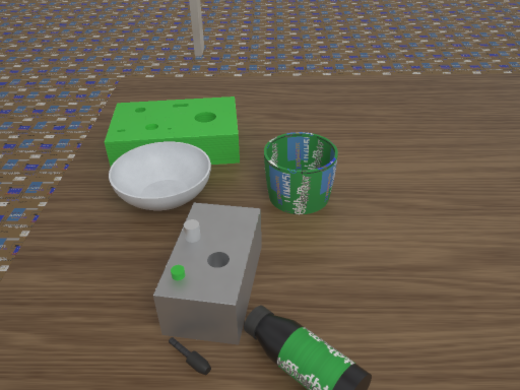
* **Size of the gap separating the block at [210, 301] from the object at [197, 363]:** 0.006 meters
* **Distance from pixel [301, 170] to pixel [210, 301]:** 0.296 meters
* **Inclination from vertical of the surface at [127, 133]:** 89 degrees
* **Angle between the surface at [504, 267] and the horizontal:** 0 degrees
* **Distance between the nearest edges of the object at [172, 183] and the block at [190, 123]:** 0.007 meters
